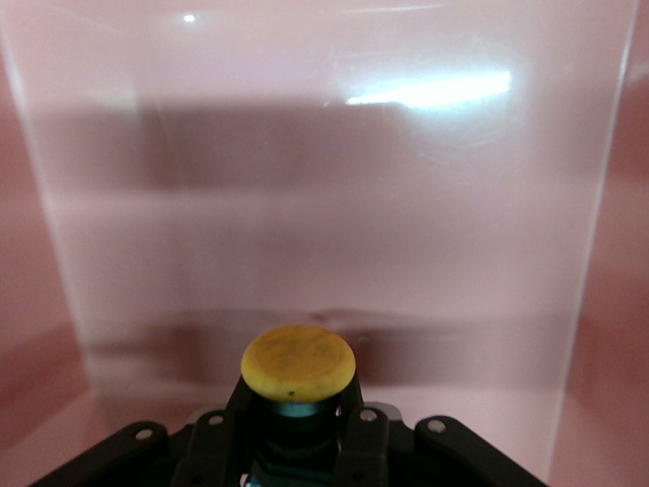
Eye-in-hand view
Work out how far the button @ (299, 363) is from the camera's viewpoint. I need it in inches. Somewhere near 5.3 in.
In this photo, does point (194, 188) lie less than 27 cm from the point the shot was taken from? yes
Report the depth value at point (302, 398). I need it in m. It's about 0.122 m away.
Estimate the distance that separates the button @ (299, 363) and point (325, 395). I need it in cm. Best guess: 1.5 cm.
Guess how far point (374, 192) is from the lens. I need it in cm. It's 14.9 cm away.
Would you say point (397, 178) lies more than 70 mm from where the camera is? yes
